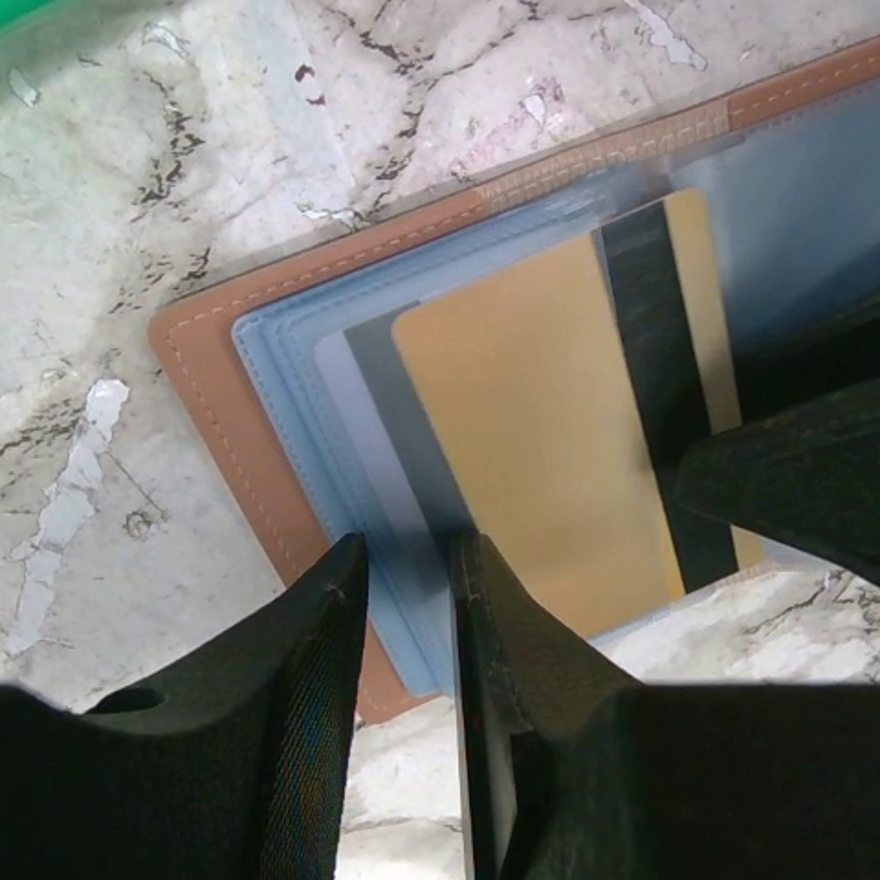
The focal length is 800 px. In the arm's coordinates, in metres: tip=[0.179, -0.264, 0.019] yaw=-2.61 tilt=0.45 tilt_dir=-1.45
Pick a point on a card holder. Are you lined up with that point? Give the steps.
Card holder: at (215, 393)
Where the gripper would land: (406, 539)
Offset right in the image ≈ -0.032 m
Offset up in the image ≈ 0.030 m
Image right, in the arm's axes = (cos(yaw), sin(yaw)) = (cos(-2.61), sin(-2.61)) = (-0.862, -0.507)
Image up, in the arm's axes = (-sin(yaw), cos(yaw)) = (0.507, -0.862)
Move = offset right × image right + offset up × image up = -0.032 × (-0.862, -0.507) + 0.030 × (0.507, -0.862) = (0.043, -0.010) m
New position = tip + move = (0.179, -0.264) + (0.043, -0.010) = (0.222, -0.274) m
Length of the move = √(0.043² + (-0.010)²) = 0.044 m
Lined up (within 0.02 m)? 0.044 ≥ 0.02, so no
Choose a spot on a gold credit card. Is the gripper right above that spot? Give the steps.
Gold credit card: at (525, 422)
Where the gripper would land: (406, 539)
Offset right in the image ≈ 0.022 m
Offset up in the image ≈ 0.023 m
Image right, in the arm's axes = (cos(yaw), sin(yaw)) = (cos(-2.61), sin(-2.61)) = (-0.862, -0.507)
Image up, in the arm's axes = (-sin(yaw), cos(yaw)) = (0.507, -0.862)
Move = offset right × image right + offset up × image up = 0.022 × (-0.862, -0.507) + 0.023 × (0.507, -0.862) = (-0.007, -0.031) m
New position = tip + move = (0.179, -0.264) + (-0.007, -0.031) = (0.172, -0.295) m
Length of the move = √((-0.007)² + (-0.031)²) = 0.032 m
Lined up (within 0.02 m)? 0.032 ≥ 0.02, so no
